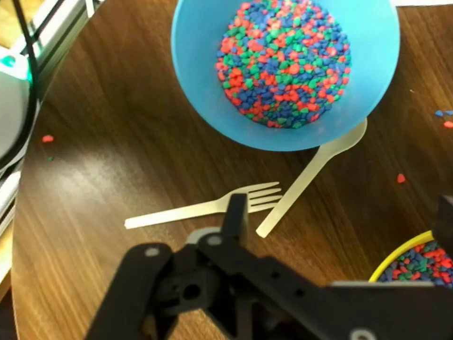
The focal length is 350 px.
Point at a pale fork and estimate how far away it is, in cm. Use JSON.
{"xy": [261, 199], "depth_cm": 32.3}
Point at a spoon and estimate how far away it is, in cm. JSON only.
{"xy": [290, 196], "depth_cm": 32.0}
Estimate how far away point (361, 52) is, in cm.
30.5
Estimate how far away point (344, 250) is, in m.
0.323
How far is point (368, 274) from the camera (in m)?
0.322
